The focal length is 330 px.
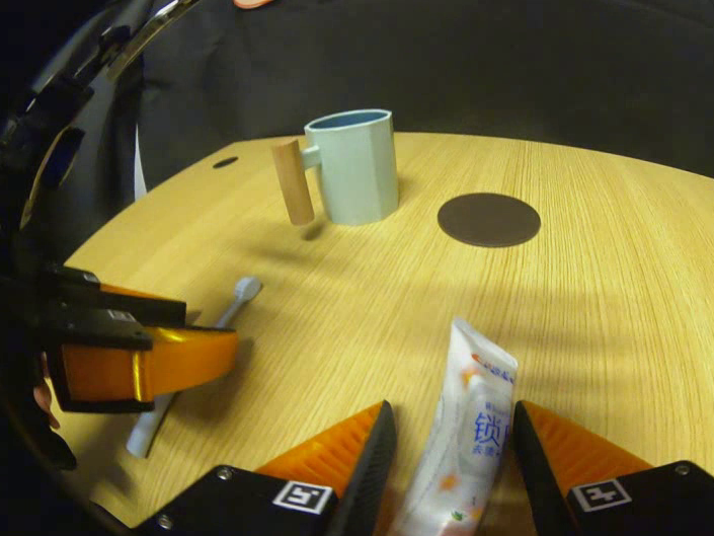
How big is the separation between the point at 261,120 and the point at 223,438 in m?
0.609

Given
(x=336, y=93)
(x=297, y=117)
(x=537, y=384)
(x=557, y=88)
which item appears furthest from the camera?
(x=297, y=117)

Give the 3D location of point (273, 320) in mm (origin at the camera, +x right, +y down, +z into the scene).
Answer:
(-57, 39, 211)

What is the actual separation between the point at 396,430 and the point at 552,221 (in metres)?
0.220

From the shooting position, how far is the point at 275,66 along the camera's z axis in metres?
0.476

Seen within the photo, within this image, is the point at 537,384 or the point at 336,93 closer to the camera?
the point at 537,384

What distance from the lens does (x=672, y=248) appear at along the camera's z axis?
0.174 m

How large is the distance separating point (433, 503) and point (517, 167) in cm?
36.4

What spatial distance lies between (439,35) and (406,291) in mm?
410

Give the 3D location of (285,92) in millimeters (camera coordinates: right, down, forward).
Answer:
(-159, -361, 517)

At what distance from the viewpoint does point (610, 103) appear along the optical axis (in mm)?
279

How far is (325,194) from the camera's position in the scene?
26.6 cm

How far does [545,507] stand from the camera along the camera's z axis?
5.9cm

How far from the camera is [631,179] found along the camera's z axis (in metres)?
0.269

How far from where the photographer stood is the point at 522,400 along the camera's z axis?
120 millimetres

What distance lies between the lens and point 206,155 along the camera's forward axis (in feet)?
2.019

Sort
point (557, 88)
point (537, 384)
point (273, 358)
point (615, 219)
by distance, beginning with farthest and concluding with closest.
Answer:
point (557, 88)
point (615, 219)
point (273, 358)
point (537, 384)

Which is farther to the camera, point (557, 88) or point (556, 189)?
point (557, 88)

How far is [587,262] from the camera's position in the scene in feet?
0.616

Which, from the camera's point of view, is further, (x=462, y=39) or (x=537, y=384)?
(x=462, y=39)

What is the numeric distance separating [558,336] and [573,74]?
0.392 meters

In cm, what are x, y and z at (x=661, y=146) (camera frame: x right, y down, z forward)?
(40.5, -20.6, 27.1)

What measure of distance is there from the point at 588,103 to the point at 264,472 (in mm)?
512
